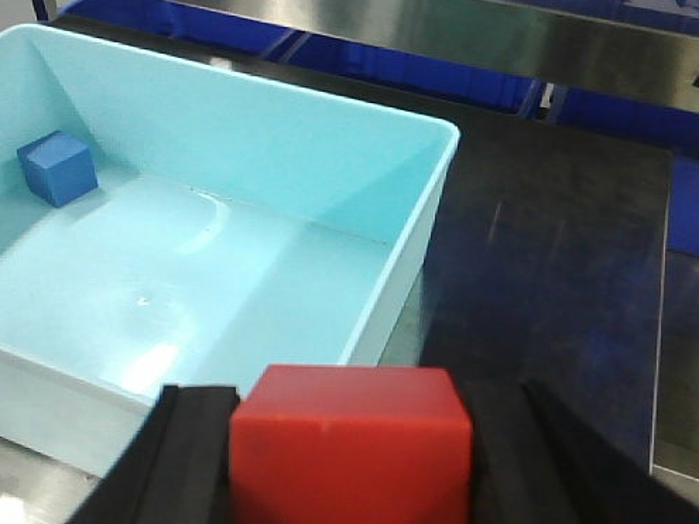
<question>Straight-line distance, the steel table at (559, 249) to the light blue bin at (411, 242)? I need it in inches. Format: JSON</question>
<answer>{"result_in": 6.8}</answer>
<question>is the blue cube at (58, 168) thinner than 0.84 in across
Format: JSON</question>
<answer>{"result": false}</answer>
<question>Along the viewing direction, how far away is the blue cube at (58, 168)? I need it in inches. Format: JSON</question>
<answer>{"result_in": 18.8}</answer>
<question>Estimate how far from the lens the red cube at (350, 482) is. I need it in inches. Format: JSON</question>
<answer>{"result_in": 3.8}</answer>
